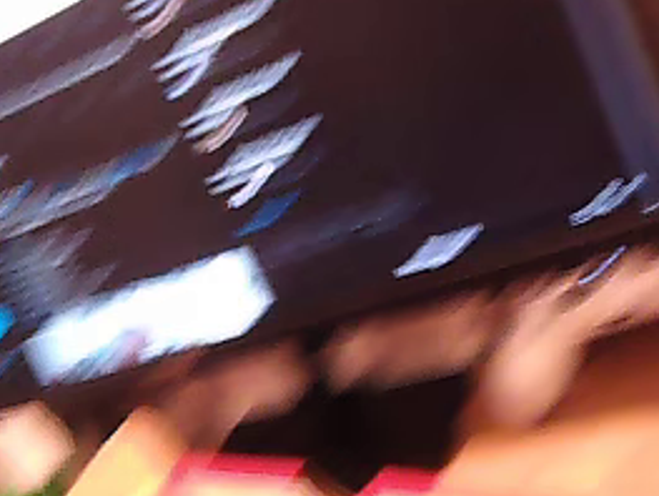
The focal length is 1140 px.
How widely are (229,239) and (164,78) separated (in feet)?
0.270

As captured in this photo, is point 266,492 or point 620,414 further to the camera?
point 620,414

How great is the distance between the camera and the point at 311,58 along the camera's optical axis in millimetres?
502

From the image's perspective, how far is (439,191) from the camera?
19.72 inches

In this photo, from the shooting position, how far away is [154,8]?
1.724ft

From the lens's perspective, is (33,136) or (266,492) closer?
(266,492)

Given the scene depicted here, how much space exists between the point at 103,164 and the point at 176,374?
0.119 metres

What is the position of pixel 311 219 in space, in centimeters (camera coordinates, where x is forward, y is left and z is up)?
(53.2, 0.8, 1.3)

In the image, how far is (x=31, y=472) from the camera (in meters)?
0.780

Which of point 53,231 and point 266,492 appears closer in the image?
point 266,492

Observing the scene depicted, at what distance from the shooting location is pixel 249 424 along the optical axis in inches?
30.04

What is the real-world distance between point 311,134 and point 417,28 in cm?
7.0

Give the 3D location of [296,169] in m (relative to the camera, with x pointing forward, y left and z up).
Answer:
(0.525, 0.015, 0.036)

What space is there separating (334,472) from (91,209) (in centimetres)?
20.5

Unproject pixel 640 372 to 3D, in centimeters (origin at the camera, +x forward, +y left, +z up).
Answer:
(61.4, -16.6, -6.7)

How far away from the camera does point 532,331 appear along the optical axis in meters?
0.624

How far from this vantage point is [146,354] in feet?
1.988

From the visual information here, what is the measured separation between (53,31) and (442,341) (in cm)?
31.0

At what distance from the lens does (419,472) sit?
60.8cm

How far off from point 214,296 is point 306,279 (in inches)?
2.17

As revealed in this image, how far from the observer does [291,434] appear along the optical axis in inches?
28.32
